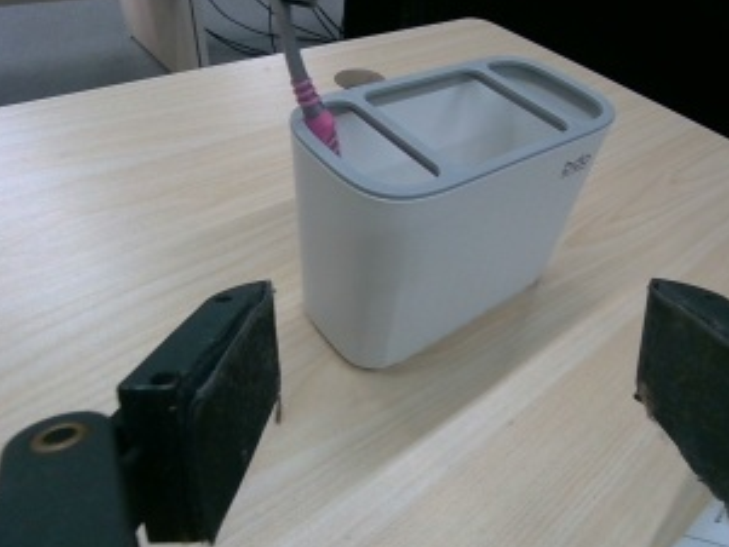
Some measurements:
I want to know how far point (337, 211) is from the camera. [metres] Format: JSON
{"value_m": 0.202}

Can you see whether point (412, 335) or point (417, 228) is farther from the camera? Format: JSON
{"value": "point (412, 335)"}

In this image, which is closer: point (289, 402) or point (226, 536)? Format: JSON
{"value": "point (226, 536)"}

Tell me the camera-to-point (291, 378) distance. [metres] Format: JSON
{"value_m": 0.256}

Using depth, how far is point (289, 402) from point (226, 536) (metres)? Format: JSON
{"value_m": 0.061}

